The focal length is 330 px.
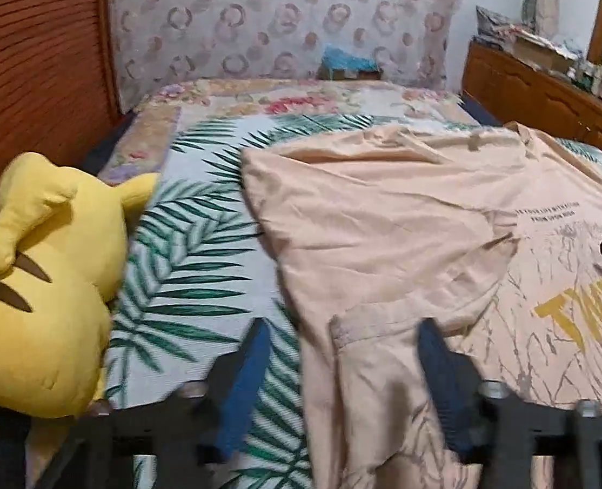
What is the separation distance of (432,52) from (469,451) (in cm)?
227.4

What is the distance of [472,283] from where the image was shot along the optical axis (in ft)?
0.592

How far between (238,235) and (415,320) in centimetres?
11.6

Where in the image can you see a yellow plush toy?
[44,281]

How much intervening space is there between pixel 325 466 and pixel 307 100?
120.5 centimetres

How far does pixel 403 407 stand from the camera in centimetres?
12.9

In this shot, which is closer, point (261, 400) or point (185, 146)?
point (261, 400)

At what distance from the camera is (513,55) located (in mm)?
1420

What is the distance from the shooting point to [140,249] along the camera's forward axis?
195 millimetres

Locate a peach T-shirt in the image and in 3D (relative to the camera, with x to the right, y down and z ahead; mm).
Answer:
(406, 233), at (68, -7, 209)

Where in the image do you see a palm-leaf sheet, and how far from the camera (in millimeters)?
(189,270), 185 millimeters

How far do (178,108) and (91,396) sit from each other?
3.157 feet

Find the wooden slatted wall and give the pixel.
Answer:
(17, 44)

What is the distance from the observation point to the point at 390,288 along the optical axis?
0.176m

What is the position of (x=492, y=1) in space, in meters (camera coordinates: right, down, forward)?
(1.214, -1.654, 1.528)

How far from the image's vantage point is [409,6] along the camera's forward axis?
61.79 inches

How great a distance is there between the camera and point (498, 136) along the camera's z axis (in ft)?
1.115

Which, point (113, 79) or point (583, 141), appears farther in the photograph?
point (583, 141)

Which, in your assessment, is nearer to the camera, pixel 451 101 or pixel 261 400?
pixel 261 400

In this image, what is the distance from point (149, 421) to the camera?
0.223 feet

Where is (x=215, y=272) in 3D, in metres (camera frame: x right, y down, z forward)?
(-0.049, 0.015, 0.186)

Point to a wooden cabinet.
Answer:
[568, 119]
